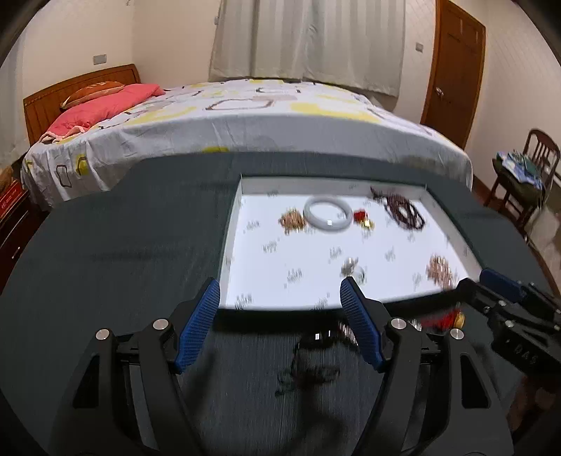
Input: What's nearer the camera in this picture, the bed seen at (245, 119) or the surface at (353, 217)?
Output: The surface at (353, 217), I think.
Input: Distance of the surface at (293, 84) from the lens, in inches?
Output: Approximately 55.2 inches.
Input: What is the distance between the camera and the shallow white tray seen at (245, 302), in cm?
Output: 19.5 centimetres.
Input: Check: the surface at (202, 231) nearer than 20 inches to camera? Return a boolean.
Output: true
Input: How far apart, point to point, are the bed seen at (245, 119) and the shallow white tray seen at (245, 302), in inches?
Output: Close to 18.0 inches.
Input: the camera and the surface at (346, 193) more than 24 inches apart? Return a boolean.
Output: false
